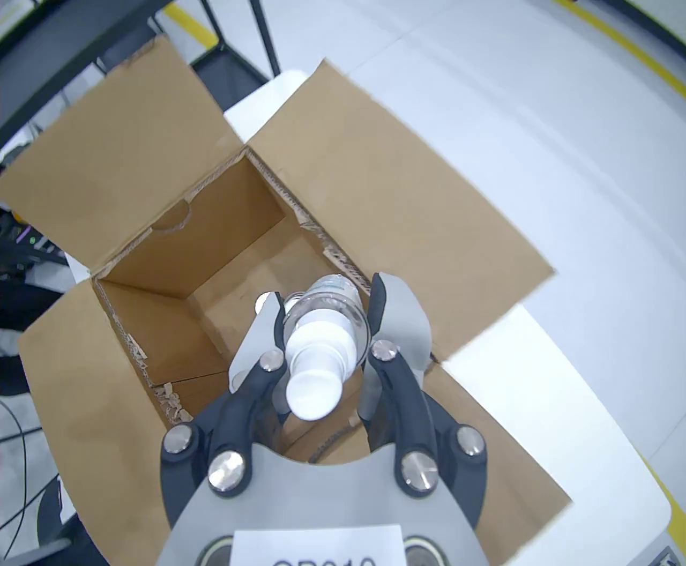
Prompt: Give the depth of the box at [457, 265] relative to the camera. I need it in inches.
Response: Roughly 8.6 in.

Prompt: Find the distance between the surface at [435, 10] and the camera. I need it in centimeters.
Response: 132.6 cm from the camera.

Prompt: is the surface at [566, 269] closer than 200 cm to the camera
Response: Yes.

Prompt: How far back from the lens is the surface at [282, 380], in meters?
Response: It's roughly 0.087 m from the lens.

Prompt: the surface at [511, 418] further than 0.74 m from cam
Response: No.

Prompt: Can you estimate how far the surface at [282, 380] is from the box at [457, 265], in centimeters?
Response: Approximately 18.3 cm.

